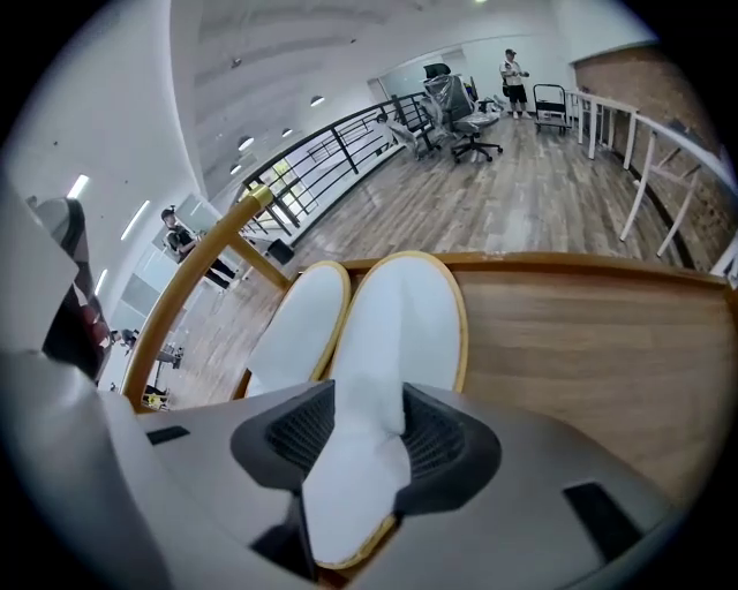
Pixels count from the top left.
Estimate the distance between the camera and point (310,258). Approximately 1.75 meters
Can you tell if point (464,250) is closer to the camera than point (249,280)? Yes
Based on this photo, what's the distance between point (503,167) and point (249,280)? Approximately 3.47 meters
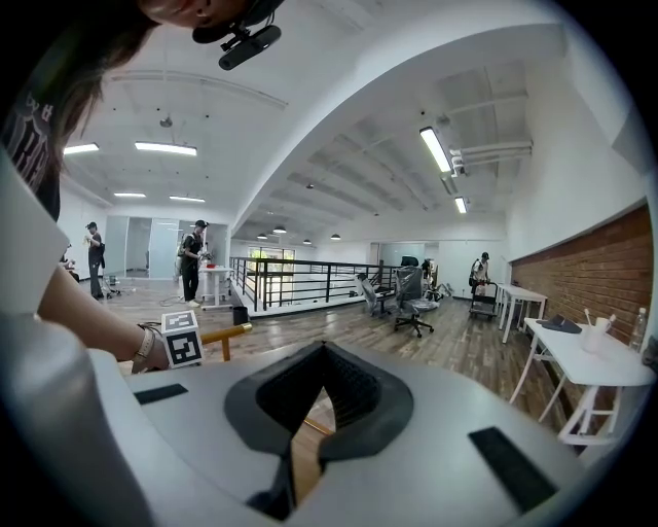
Estimate the distance between the camera and point (454,339). Approximately 1.77 meters
Can you tell if point (394,143) is closer to the camera than point (278,217)? Yes
Based on this photo, what's the distance between point (375,177) and point (394,143)? Approximately 1.49 meters
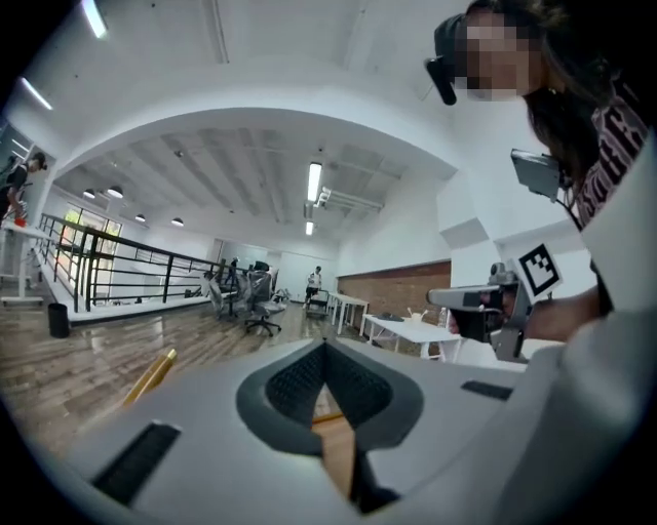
Estimate the distance between the camera and point (193,165). Approximately 3.09 meters
Can you tell if point (292,330) is closer to the camera than point (317,309)? Yes
Based on this photo, what's the distance between point (215,309) and point (270,125)? Approximately 2.82 meters
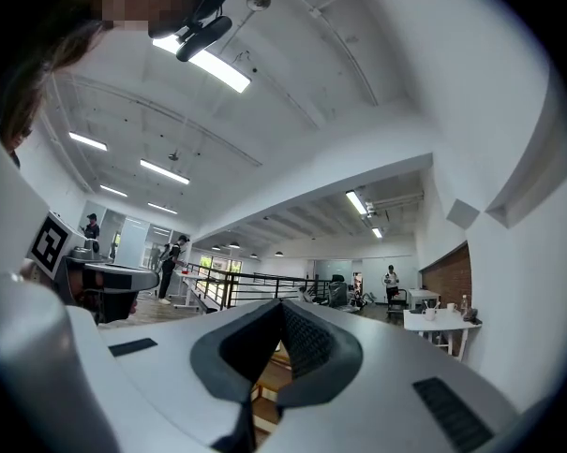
Estimate the distance between the camera and point (335,172). Approximately 1.52 meters
Can you tell if point (289,177) is closer to the camera than point (385,213)? Yes
Based on this photo, what's the distance between point (169,123) and point (289,177)? Approximately 2.76 meters
